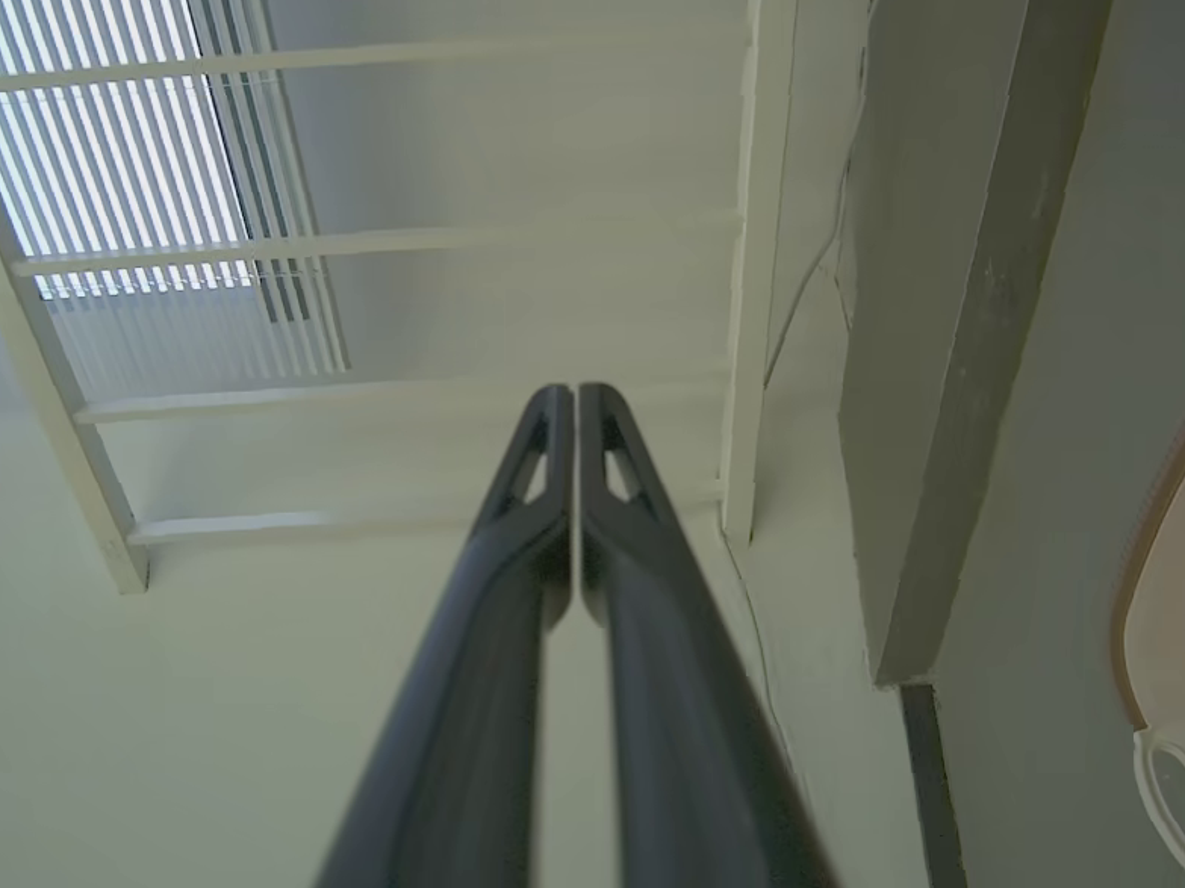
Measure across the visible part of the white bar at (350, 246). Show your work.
Actual size: about 84.0 cm
Opposite edges: (11, 267), (740, 222)
Size in pixels = sqrt((740 - 11)^2 + (267 - 222)^2) = 730 px
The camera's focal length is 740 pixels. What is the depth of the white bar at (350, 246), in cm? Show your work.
Distance from the camera = focal length * actual size / size in pixels = 740 * 84.0 / 730 = 85.2 cm
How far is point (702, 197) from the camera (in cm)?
105.6
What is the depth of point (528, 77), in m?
0.974
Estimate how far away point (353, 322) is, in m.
1.117
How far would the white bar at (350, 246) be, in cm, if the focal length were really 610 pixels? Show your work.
Distance from the camera = focal length * actual size / size in pixels = 610 * 84.0 / 730 = 70.2 cm
